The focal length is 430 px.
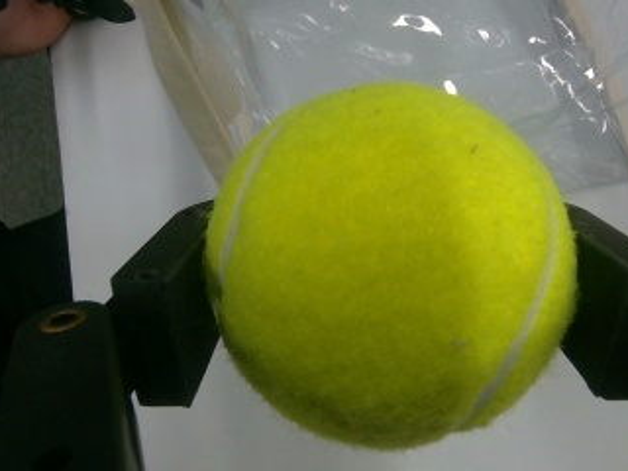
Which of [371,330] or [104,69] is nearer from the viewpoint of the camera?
[371,330]

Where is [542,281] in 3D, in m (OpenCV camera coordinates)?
(0.038, 0.008, 0.069)

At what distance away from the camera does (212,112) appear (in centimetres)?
11.5

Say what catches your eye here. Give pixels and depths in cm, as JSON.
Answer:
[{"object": "bag", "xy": [479, 79], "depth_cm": 29.0}, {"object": "ball", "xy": [389, 265], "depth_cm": 6.7}]

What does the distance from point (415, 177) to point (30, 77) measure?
142.4 cm

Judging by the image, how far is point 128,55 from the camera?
33.6 centimetres

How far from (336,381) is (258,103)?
27.1 cm

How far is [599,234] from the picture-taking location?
8.1 centimetres

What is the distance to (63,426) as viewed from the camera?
0.053 meters

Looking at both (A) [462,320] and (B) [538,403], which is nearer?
(A) [462,320]

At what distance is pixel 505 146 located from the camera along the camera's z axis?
0.076 metres

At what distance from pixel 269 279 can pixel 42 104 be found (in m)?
1.346

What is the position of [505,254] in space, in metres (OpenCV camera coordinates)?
(0.031, 0.003, 0.067)

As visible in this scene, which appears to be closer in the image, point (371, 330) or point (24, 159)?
point (371, 330)

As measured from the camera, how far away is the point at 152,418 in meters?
0.270

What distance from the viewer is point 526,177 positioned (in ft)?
0.243

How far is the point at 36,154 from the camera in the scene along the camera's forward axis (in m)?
1.135

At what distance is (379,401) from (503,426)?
0.722 feet
